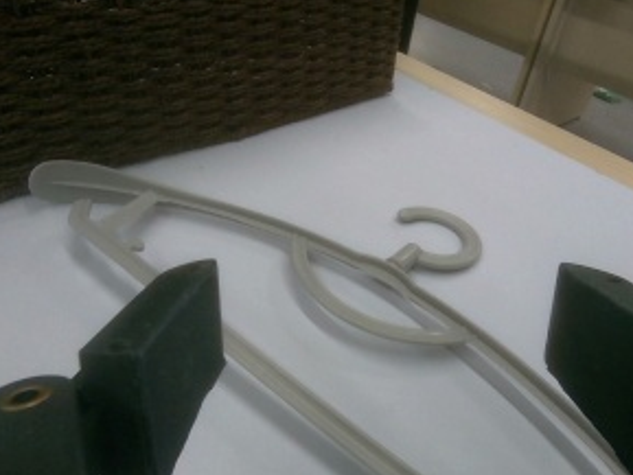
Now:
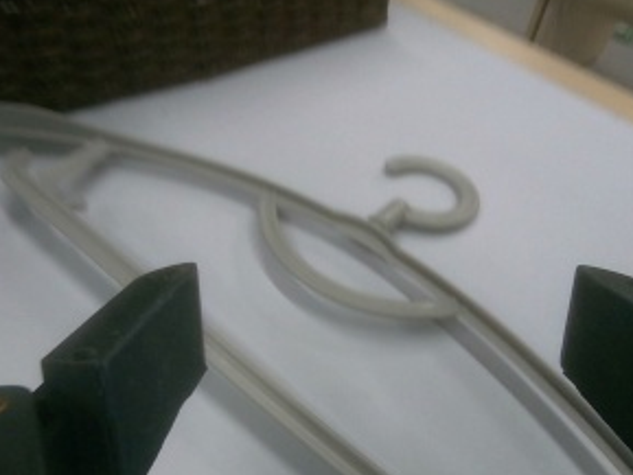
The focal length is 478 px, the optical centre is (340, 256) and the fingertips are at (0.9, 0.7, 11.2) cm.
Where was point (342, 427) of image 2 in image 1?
[373, 437]
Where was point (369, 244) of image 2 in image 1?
[387, 281]
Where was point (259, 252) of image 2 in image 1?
[292, 289]
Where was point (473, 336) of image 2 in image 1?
[481, 360]
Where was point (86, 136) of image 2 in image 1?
[139, 188]
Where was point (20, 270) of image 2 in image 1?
[82, 301]
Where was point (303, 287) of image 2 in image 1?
[331, 317]
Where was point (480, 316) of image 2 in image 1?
[488, 342]
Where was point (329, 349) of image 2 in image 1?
[357, 370]
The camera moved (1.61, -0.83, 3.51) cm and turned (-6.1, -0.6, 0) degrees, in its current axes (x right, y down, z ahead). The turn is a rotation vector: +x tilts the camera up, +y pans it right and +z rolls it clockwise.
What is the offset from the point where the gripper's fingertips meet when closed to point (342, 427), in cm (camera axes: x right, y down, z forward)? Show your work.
In image 1: (373, 437)
Lens distortion: small
With the camera's turn undone = (373, 437) rotated by (6.1, 0.6, 0) degrees = (377, 381)
Parallax in y = 381 - 427 = -46 px
Pixels from centre = 381 - 256 = 125 px
Depth = (focal length * move down - pixels from centre * move ahead) / parallax = (478 * (-0.83) - 125 * 3.51) / (-46) = (-396.74 - 438.75) / (-46) = -835.49 / (-46) = 18.2 cm
Right of the camera = (x - centre x) * depth / focal length = (342 - 340) * 18.2 / 478 = 0.1 cm
Down from the camera = (y - centre y) * depth / focal length = (427 - 256) * 18.2 / 478 = 6.5 cm
Offset = (right, down, depth) - fingertips = (0.1, 6.5, 18.2) - (0.9, 0.7, 11.2) = (-0.8, 5.8, 7.0) cm
Is that point where the fingertips would close? no
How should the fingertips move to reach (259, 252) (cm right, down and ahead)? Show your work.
In image 1: (292, 289)
Lens distortion: small
With the camera's turn undone = (292, 289) rotated by (6.1, 0.6, 0) degrees = (297, 238)
Parallax in x = 297 - 259 = 38 px
Pixels from centre = 297 - 340 = -43 px
Depth = (focal length * move right - pixels from centre * move ahead) / parallax = (478 * 1.61 - (-43) * 3.51) / 38 = (769.58 - (-150.93)) / 38 = 920.51 / 38 = 24.2 cm
Right of the camera = (x - centre x) * depth / focal length = (259 - 340) * 24.2 / 478 = -4.1 cm
Down from the camera = (y - centre y) * depth / focal length = (252 - 256) * 24.2 / 478 = -0.2 cm
Offset = (right, down, depth) - fingertips = (-4.1, -0.2, 24.2) - (0.9, 0.7, 11.2) = (-5.0, -0.9, 13.0) cm
Is that point where the fingertips would close? no
